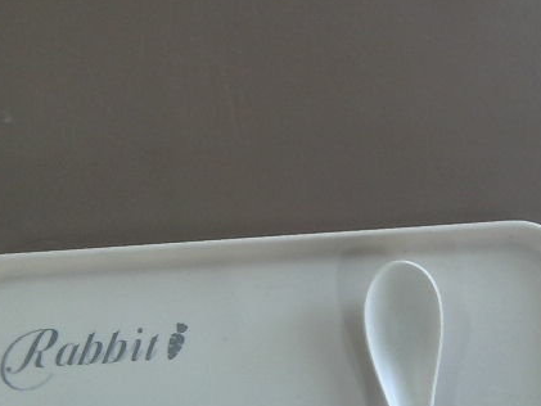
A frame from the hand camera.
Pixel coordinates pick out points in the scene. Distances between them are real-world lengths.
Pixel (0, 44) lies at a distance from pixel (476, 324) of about 0.280 meters.
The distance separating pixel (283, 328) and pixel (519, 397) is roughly 0.115 meters.
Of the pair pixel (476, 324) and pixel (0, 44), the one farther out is pixel (0, 44).
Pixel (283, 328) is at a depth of 0.285 meters.
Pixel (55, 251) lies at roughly 0.301 meters from the camera.
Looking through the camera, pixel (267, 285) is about 0.289 meters away.
